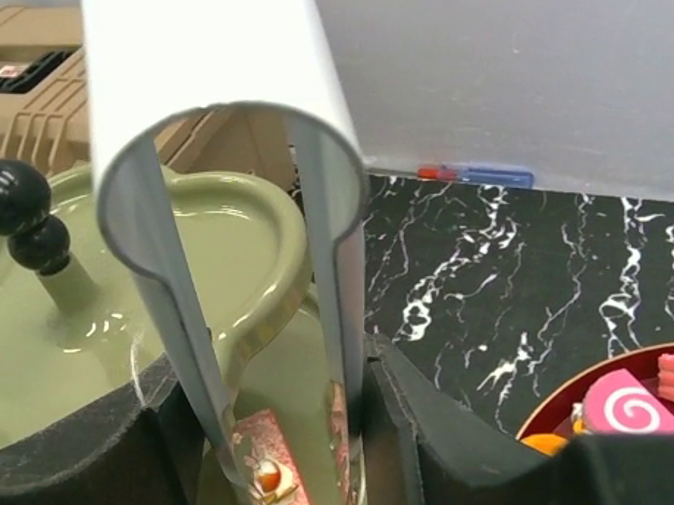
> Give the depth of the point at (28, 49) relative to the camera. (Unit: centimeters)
approx. 59.4 centimeters
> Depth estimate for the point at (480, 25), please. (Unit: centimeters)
approx. 56.6 centimeters
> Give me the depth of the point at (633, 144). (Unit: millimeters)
approx. 577 millimeters
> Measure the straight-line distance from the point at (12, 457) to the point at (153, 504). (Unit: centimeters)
approx. 2.1 centimeters
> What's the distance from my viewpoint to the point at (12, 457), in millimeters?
approx. 75 millimeters
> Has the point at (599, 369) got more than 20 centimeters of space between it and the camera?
yes
